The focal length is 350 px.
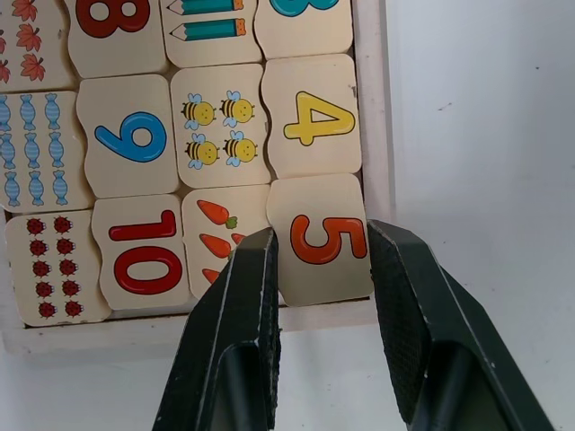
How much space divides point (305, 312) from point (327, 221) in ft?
0.113

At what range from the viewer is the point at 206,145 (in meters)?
0.105

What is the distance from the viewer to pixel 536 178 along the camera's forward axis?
11.1 centimetres

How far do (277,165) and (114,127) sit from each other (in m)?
0.050

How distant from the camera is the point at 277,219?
9.9 cm

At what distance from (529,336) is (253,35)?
0.131 m

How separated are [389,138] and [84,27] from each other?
0.315 ft

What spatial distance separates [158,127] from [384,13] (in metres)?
0.074

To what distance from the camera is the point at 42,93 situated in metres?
0.104

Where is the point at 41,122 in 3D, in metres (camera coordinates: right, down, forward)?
(-0.074, -0.028, 0.105)

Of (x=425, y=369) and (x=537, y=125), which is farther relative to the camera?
(x=537, y=125)

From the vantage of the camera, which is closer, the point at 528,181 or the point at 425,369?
the point at 425,369

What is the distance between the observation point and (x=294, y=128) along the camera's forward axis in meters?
0.104

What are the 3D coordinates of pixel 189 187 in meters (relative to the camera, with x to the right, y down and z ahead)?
(-0.030, -0.008, 0.107)

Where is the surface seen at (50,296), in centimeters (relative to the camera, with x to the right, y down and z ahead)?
(-7.6, 2.6, 11.2)

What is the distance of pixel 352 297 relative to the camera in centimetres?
9.8

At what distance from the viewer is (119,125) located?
10.4cm

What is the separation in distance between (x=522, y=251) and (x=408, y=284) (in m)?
0.069

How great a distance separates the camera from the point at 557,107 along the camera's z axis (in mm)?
108

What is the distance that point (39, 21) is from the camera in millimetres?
101

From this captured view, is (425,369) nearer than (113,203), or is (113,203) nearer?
(425,369)
